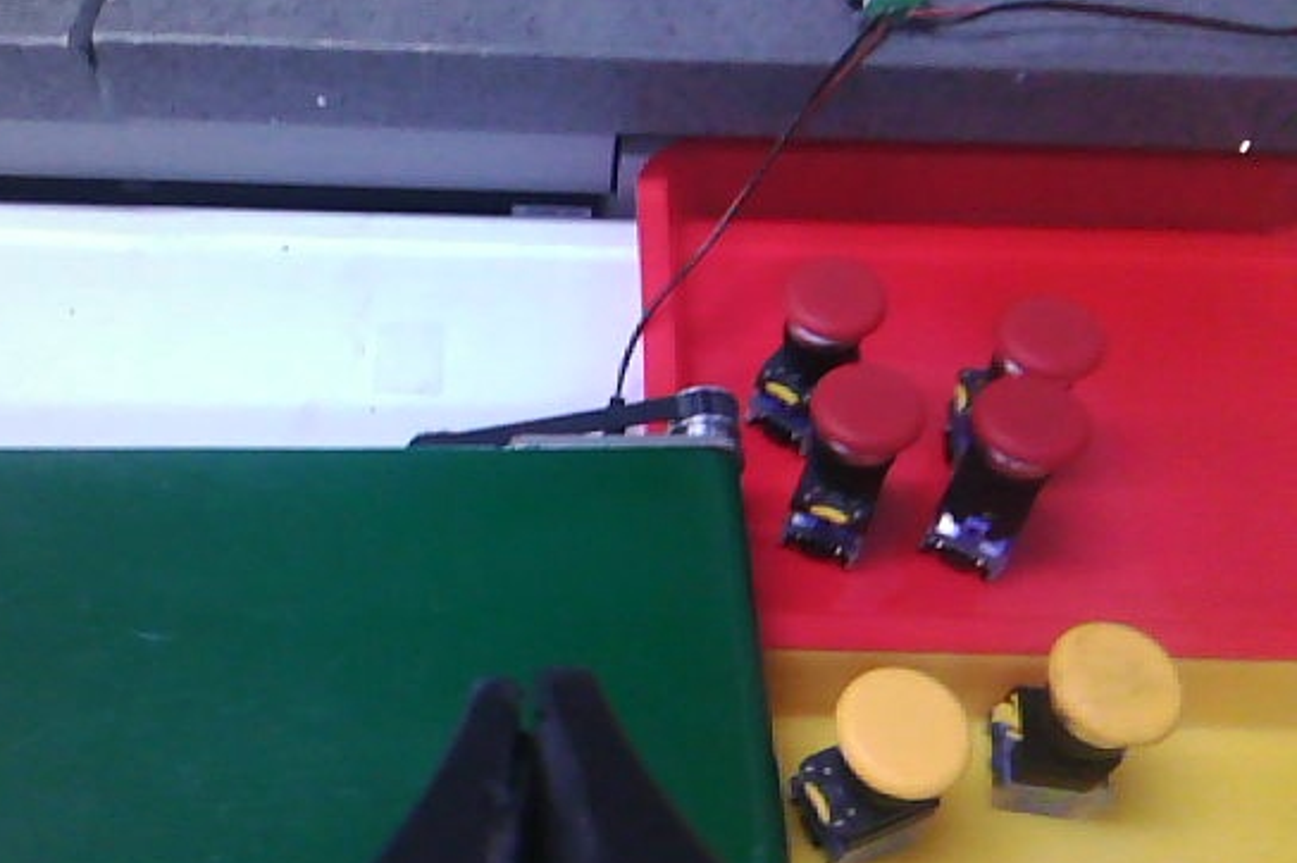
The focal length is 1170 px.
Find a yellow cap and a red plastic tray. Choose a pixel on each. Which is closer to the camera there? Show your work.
Yellow cap: pixel (902, 730), depth ≈ 32.8 cm
Red plastic tray: pixel (1167, 532), depth ≈ 45.8 cm
Comparison: 32.8 < 45.8
Closer: yellow cap
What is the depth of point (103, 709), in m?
0.340
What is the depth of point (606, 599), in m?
0.362
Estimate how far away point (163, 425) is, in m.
0.488
